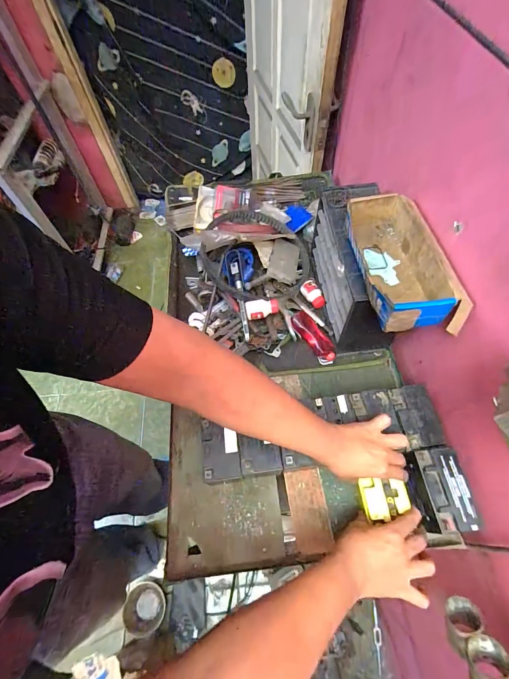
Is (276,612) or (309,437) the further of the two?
(309,437)

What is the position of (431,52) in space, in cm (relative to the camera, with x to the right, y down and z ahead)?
(30.6, -49.7, 55.3)

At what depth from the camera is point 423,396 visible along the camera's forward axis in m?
0.553

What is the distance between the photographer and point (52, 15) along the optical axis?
1221 mm

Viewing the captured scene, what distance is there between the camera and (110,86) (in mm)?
1624

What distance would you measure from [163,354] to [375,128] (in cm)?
82.2

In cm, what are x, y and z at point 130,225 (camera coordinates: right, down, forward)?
(-78.3, -72.3, 202.5)

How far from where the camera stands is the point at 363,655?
105.2cm

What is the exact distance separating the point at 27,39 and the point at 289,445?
5.792ft

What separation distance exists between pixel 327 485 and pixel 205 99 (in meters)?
2.119

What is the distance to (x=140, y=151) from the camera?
192.4 cm

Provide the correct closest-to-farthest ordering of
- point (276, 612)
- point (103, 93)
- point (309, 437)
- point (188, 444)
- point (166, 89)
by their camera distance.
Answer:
point (276, 612)
point (309, 437)
point (188, 444)
point (103, 93)
point (166, 89)

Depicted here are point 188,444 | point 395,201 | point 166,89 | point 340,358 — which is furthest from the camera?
point 166,89

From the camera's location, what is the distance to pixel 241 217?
810 millimetres

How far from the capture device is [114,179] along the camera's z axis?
1.866 meters

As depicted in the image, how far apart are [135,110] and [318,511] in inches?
84.81

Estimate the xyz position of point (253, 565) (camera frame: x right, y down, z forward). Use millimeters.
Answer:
(-2, 388, 547)

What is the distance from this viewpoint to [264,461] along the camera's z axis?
0.540 metres

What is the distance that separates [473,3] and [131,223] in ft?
5.932

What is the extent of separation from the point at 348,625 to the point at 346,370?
0.995 meters

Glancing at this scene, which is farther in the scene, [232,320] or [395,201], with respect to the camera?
[232,320]

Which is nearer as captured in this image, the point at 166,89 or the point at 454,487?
the point at 454,487

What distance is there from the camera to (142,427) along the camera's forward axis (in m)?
1.400
